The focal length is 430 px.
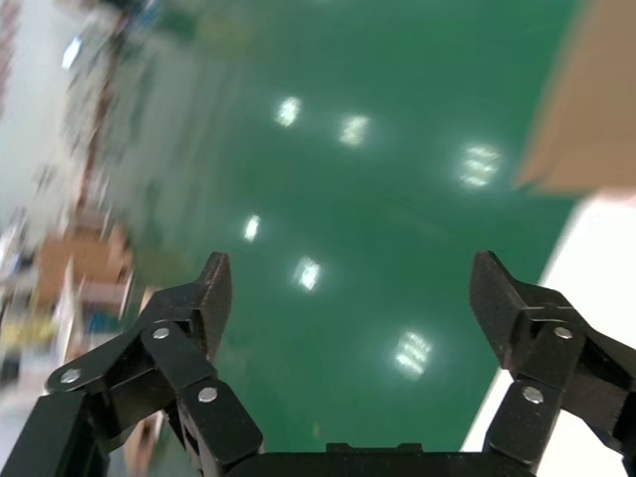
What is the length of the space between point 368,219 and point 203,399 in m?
0.444

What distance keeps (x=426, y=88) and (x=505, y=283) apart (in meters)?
0.377

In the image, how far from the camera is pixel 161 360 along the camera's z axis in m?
0.101

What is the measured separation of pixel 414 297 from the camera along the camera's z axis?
1.446ft

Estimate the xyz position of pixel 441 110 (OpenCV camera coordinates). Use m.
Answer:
(0.128, -0.132, 0.444)

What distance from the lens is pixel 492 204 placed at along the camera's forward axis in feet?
1.246

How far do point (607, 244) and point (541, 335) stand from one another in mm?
236

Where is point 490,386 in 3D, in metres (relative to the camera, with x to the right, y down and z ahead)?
(0.144, 0.124, 0.356)

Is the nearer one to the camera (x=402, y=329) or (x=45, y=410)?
(x=45, y=410)

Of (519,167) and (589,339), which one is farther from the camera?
(519,167)

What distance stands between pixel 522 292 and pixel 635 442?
48 mm

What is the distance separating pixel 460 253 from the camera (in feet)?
1.317

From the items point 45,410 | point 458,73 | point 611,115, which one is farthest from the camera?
point 458,73

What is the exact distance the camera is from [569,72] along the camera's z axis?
337mm

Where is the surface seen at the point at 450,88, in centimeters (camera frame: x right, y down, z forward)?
(13.5, -15.2, 43.8)

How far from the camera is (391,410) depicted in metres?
0.446

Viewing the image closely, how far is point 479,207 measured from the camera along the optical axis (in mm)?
390

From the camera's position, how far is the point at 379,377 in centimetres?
46.8

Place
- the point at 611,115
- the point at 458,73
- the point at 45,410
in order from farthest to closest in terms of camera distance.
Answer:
the point at 458,73
the point at 611,115
the point at 45,410

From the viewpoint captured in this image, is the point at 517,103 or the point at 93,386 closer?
the point at 93,386

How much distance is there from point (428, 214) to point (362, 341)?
168mm

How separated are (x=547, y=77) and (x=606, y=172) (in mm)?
102

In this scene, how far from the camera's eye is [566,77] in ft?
1.109
